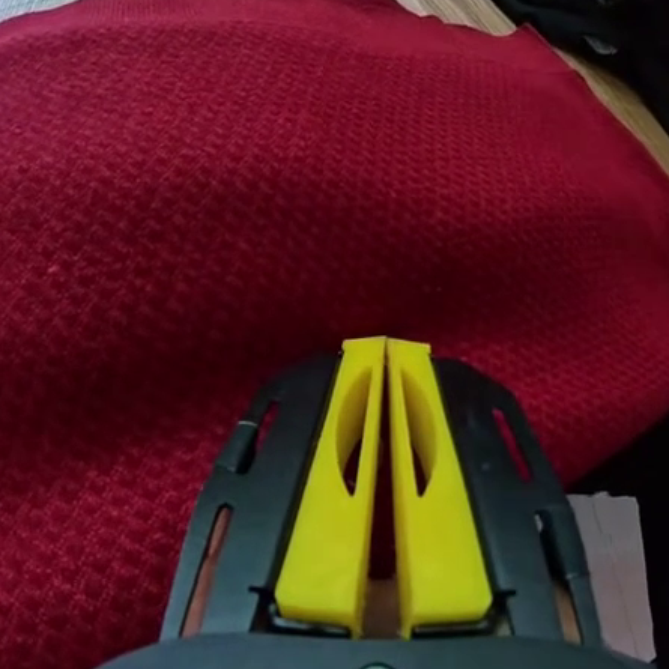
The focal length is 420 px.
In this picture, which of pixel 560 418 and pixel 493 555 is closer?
pixel 493 555

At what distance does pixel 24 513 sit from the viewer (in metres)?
0.116

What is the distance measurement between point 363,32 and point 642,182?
27.3 cm

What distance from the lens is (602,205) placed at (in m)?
0.268

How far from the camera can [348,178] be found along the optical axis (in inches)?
7.68

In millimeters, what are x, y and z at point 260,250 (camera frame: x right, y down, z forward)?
(-31, -34, 172)

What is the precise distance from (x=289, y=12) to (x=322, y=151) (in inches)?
6.05

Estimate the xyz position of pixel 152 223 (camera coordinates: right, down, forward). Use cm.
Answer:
(-7.3, -4.4, 15.9)

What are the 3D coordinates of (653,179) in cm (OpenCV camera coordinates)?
(29.3, -15.0, 31.0)

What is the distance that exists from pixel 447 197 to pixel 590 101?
0.951 ft

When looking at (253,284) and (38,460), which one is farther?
(253,284)

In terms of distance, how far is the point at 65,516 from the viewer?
121mm

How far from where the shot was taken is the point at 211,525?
73 millimetres

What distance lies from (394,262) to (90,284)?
12.8 cm

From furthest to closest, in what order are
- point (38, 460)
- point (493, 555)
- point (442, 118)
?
point (442, 118), point (38, 460), point (493, 555)

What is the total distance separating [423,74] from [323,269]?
185 millimetres

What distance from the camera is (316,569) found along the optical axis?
0.215 feet

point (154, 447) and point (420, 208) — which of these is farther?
point (420, 208)

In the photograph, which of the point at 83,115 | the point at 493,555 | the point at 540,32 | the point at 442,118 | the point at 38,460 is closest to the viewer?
the point at 493,555

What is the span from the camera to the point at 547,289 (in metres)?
0.223

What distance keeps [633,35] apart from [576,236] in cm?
70.9

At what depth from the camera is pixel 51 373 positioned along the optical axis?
133 mm

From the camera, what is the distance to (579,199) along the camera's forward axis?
259mm
